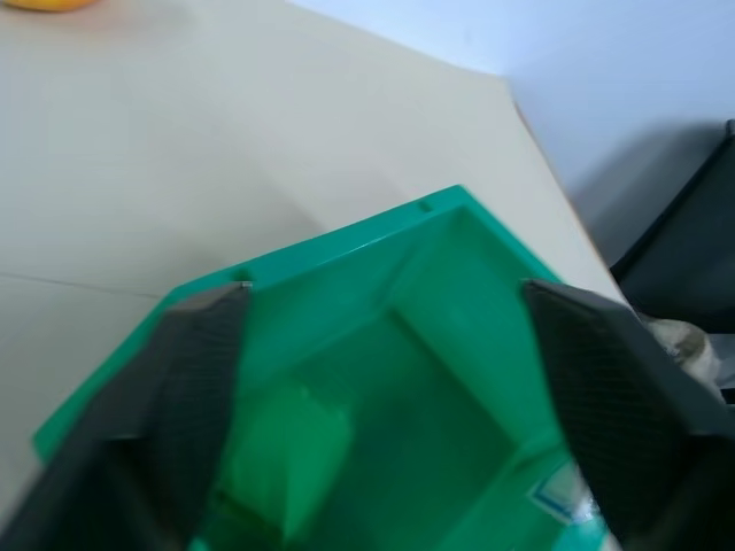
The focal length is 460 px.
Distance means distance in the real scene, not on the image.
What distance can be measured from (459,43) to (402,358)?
516mm

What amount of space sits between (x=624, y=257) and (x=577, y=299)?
2.872ft

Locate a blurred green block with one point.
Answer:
(288, 455)

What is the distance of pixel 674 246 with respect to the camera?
798mm

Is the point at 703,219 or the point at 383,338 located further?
the point at 703,219

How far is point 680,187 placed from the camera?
2.910 ft

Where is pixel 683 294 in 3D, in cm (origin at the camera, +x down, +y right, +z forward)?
(3.6, 60.5, 84.4)

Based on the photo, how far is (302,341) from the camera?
207 mm

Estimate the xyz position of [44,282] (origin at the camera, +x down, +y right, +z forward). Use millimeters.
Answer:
(4, -146, 207)

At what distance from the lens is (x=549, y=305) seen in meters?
0.09

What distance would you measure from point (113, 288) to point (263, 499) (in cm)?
12.3

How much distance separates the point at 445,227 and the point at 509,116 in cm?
42.6

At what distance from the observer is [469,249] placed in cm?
22.7

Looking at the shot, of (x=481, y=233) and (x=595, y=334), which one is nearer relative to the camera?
(x=595, y=334)

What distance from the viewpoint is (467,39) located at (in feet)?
2.00

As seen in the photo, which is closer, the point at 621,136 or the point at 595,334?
the point at 595,334

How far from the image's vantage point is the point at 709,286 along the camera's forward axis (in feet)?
2.73

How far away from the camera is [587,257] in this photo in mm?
434
